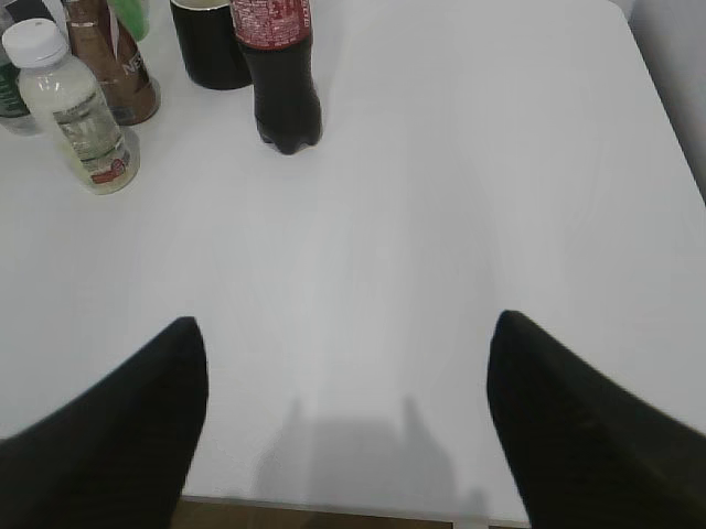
how much further forward from the gripper tips to the bottle at (62, 94)
[a] 315 mm [b] 443 mm
a
the move, not forward, that aims the claw at the bottle at (62, 94)?
[a] 205 mm to the right, then 8 mm up [b] 205 mm to the left, then 8 mm up
b
